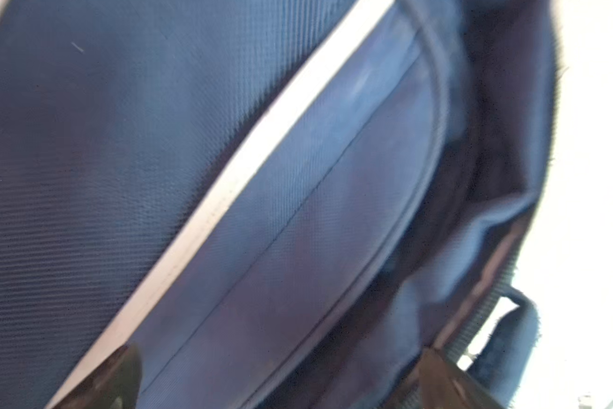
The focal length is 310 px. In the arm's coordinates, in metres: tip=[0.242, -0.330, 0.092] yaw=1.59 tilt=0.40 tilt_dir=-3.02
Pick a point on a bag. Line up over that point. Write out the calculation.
Bag: pixel (237, 107)
Where the gripper would land: (277, 336)
Offset right in the image ~ -0.013 m
Offset up in the image ~ 0.074 m
Image right, in the arm's axes = (cos(yaw), sin(yaw)) = (cos(1.59), sin(1.59)) = (-0.019, 1.000)
Image up, in the arm's axes = (-sin(yaw), cos(yaw)) = (-1.000, -0.019)
Move = offset right * image right + offset up * image up = -0.013 * (-0.019, 1.000) + 0.074 * (-1.000, -0.019) = (-0.074, -0.014) m
Goal = tip + move = (0.242, -0.330) + (-0.074, -0.014) = (0.168, -0.344) m
Length of the move = sqrt((-0.074)**2 + (-0.014)**2) = 0.075 m
Lined up already (within 0.02 m)? 0.075 >= 0.02, so no
